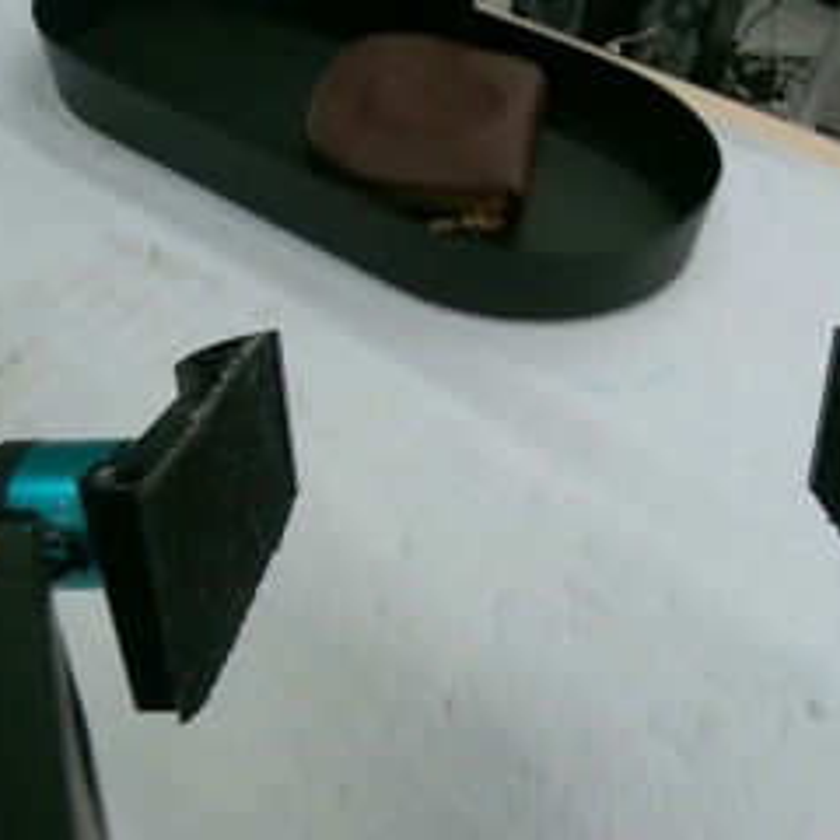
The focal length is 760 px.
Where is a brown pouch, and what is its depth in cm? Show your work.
Position in the image: (428, 103)
Edges: (309, 103), (534, 157)
Size in pixels = sqrt((534 - 309)^2 + (157 - 103)^2) = 231 px
Real size ≈ 8.4 cm
Distance = focal length * real size / size in pixels = 760 * 8.4 / 231 = 27.6 cm
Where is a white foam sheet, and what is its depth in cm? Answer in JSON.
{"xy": [561, 652], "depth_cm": 17.9}
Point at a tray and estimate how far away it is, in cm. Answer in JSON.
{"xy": [187, 78], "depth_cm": 33.6}
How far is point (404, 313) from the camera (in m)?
0.251
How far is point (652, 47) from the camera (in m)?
1.553
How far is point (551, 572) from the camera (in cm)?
19.3
